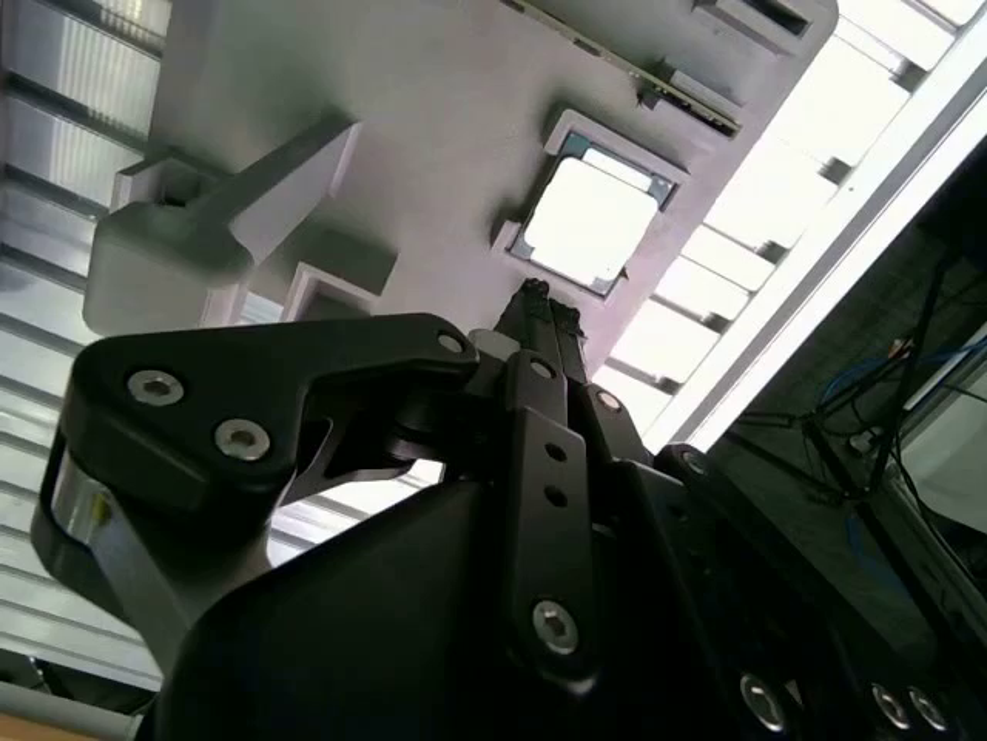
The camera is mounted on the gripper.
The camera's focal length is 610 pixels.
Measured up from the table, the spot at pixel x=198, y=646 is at 0.222 m.
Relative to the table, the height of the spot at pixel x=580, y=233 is 0.019 m.
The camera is 0.253 m above the table.
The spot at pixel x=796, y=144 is 0.000 m above the table.
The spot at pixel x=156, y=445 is 0.202 m above the table.
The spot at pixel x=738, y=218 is 0.000 m above the table.
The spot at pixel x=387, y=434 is 0.170 m above the table.
